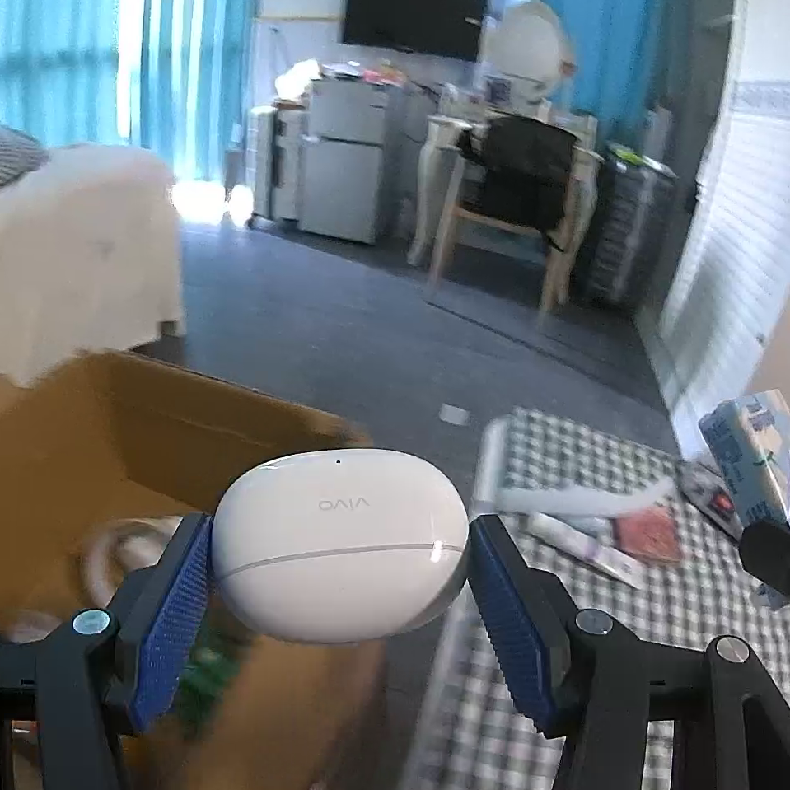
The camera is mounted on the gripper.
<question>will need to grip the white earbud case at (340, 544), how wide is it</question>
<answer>About 55 millimetres</answer>
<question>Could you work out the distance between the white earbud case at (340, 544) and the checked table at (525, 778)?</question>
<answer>About 257 millimetres</answer>
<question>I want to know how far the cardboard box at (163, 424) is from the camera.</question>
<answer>About 390 millimetres</answer>
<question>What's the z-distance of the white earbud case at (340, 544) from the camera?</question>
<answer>About 100 millimetres</answer>
